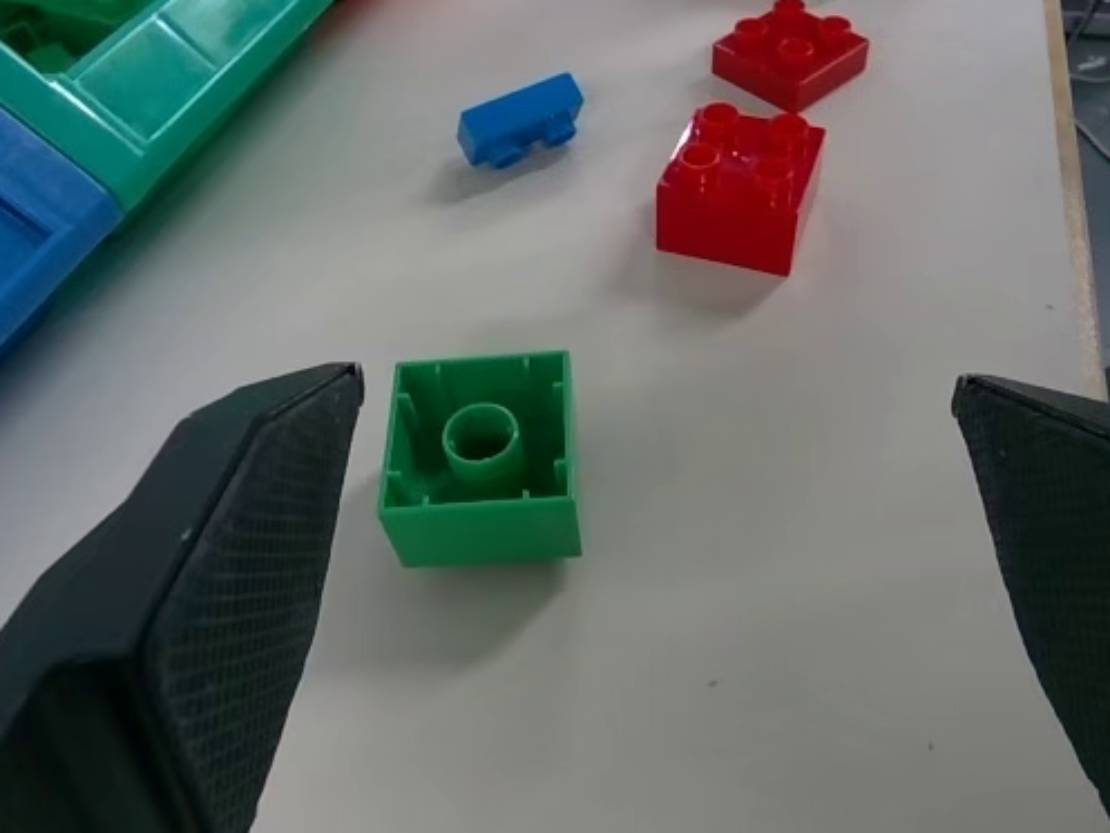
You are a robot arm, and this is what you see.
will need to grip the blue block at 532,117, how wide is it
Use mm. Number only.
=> 14
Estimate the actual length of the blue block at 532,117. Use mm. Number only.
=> 33
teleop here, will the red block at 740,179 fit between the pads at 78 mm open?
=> yep
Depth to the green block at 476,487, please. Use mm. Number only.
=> 153
